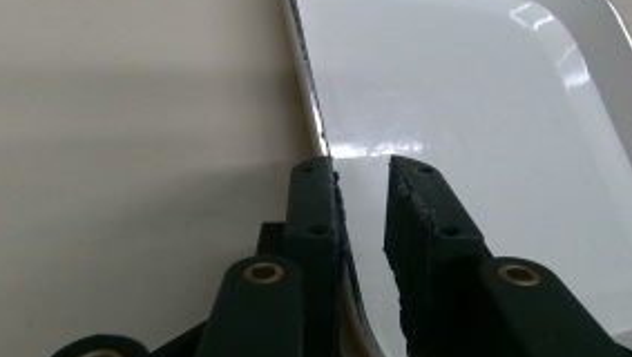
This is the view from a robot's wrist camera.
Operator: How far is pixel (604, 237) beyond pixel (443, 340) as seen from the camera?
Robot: About 3.8 in.
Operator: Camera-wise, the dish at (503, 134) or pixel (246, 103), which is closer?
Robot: Pixel (246, 103) is closest.
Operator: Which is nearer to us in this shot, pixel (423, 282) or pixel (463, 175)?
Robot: It's pixel (423, 282).
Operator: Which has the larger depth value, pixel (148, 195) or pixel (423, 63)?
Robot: Pixel (423, 63) is more distant.
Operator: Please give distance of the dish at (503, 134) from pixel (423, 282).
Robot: Close to 4.4 in.
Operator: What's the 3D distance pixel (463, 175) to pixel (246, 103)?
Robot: They're about 2.9 in apart.
